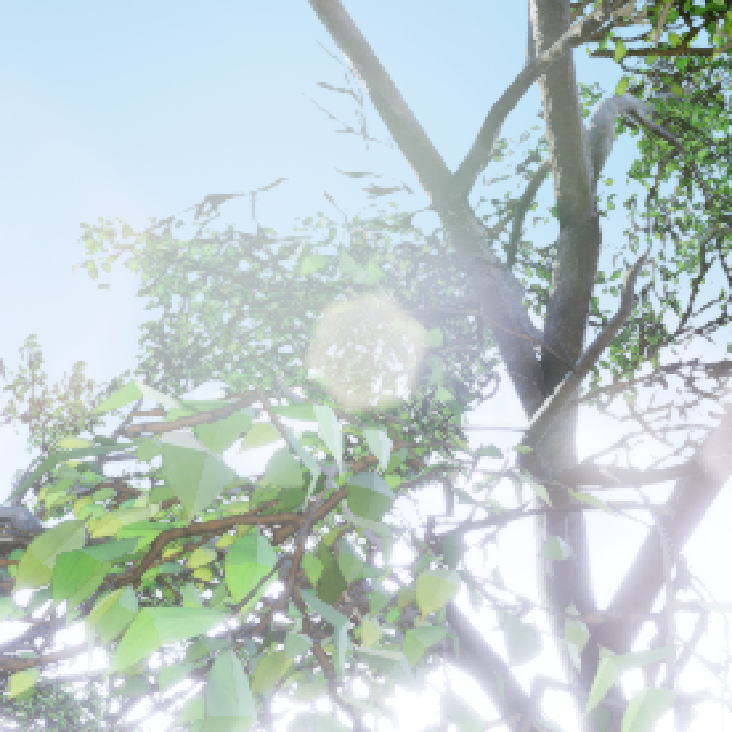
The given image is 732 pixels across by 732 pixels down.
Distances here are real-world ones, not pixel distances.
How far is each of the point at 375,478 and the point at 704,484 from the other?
16.0 ft

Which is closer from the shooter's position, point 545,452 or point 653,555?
point 653,555

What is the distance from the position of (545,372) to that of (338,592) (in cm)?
604

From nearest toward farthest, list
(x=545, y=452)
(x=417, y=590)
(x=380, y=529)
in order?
(x=380, y=529)
(x=417, y=590)
(x=545, y=452)

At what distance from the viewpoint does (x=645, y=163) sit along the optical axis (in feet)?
48.7

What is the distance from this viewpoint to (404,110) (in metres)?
7.10

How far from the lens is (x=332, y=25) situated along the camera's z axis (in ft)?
22.6

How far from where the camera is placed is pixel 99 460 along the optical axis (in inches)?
1236

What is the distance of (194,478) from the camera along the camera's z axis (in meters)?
0.97

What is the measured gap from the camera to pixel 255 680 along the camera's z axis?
94.7 inches

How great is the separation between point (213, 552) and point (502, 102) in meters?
4.49

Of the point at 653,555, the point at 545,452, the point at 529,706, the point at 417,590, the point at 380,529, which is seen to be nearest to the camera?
the point at 529,706

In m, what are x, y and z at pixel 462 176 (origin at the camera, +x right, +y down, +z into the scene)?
(0.86, -1.56, 7.07)

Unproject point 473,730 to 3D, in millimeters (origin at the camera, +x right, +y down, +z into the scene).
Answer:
(235, 760, 1733)

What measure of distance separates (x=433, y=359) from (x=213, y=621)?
6.87ft

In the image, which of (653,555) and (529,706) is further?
(653,555)

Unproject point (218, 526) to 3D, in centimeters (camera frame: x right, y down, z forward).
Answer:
(-21, 25, 140)

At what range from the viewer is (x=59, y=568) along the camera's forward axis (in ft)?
3.89

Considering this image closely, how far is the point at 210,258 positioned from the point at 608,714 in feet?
23.5

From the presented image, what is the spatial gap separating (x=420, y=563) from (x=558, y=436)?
431 centimetres

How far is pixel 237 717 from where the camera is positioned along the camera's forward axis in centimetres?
109

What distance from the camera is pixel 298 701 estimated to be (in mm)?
3157

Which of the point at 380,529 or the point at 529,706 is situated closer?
the point at 529,706
